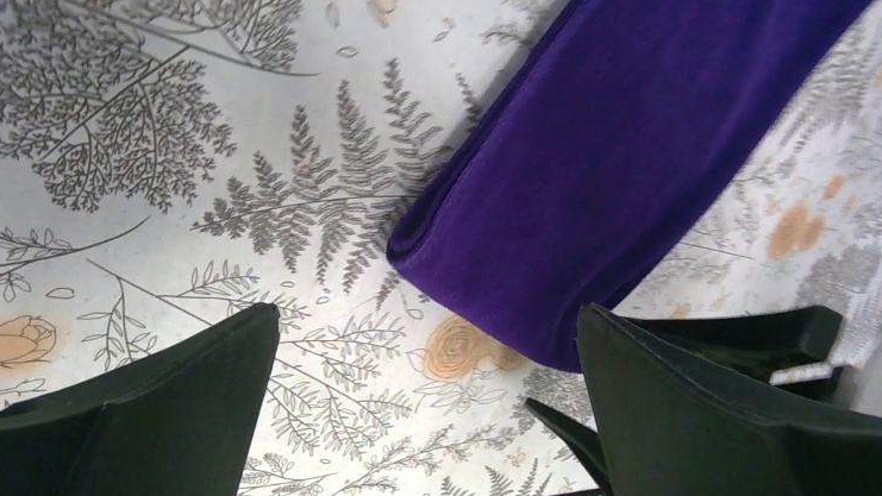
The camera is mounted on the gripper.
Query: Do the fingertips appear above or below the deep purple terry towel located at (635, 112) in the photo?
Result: Below.
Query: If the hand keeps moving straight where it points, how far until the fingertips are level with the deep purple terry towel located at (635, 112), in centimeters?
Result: 12.5 centimeters.
